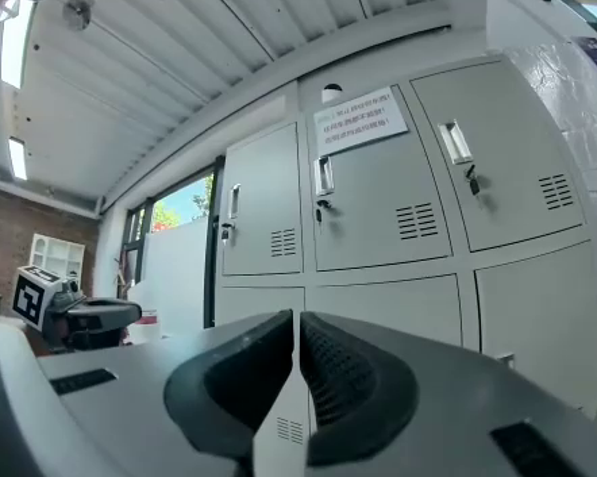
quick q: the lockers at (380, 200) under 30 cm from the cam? Nope.
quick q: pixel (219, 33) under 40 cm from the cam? Nope.
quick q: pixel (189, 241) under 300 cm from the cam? Yep.
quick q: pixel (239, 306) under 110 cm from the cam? Yep.
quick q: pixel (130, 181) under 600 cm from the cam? Yep.
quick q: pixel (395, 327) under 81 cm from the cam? Yep.
